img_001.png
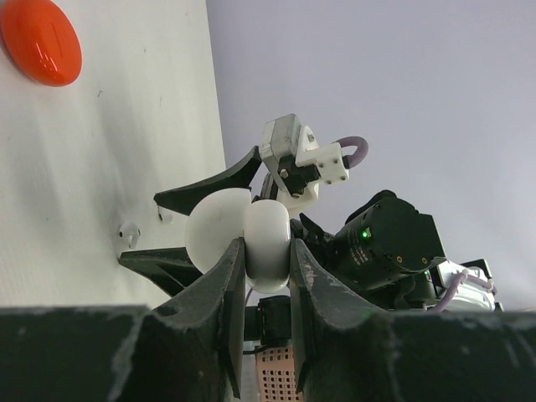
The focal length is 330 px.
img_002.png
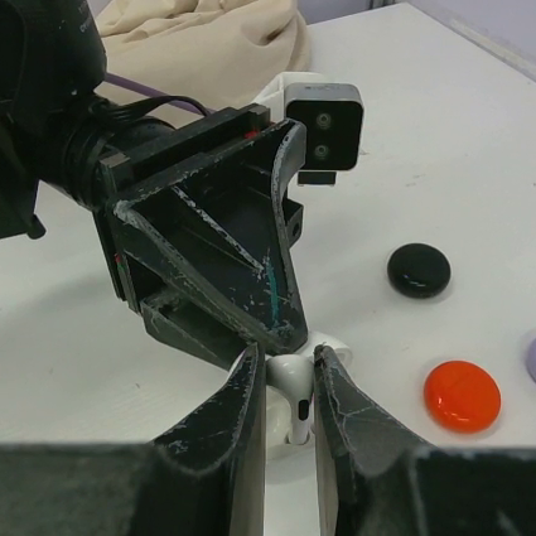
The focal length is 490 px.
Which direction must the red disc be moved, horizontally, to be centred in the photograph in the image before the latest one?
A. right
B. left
A
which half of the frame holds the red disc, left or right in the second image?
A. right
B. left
A
